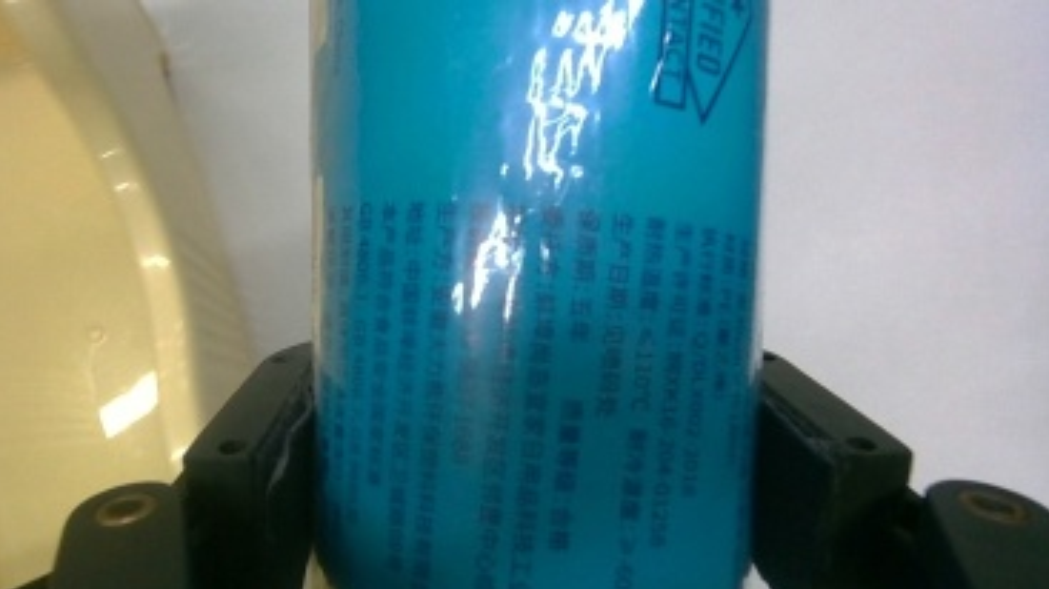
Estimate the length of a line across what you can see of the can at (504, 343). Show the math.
Real span ≈ 5.3 cm
Edges: (315, 343), (758, 343)
Span in the image = 758 − 315 = 443 px
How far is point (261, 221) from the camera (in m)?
0.311
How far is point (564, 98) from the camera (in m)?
0.061
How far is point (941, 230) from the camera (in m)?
0.352
